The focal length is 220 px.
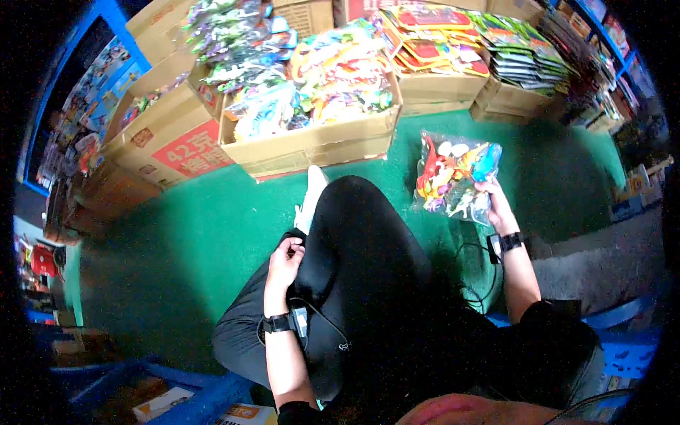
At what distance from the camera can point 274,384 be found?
33.3cm

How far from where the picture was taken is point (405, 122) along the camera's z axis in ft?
2.50

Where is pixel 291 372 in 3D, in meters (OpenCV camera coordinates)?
(-0.110, 0.302, 0.339)

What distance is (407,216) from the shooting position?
27.20 inches

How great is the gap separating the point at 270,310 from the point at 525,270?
22.13 inches

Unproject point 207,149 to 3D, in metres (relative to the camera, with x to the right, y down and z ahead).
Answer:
(-0.486, -0.240, 0.617)

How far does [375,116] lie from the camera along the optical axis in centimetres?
51.1

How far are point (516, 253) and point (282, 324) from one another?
1.743ft

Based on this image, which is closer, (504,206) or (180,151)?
(504,206)

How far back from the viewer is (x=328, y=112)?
24.52 inches

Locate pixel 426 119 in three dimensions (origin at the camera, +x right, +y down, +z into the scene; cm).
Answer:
(31.6, -39.8, 76.6)

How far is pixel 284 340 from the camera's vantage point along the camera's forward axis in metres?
0.37

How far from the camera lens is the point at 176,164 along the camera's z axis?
0.61 m

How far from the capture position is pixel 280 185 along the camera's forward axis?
0.72m

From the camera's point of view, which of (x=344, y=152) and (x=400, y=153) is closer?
(x=344, y=152)

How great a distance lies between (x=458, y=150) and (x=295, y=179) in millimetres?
524

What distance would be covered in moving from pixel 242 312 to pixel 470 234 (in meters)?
0.73

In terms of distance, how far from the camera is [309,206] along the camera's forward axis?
630 mm

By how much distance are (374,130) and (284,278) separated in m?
0.43

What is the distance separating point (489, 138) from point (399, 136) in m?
0.44

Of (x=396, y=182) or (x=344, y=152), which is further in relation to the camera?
(x=396, y=182)
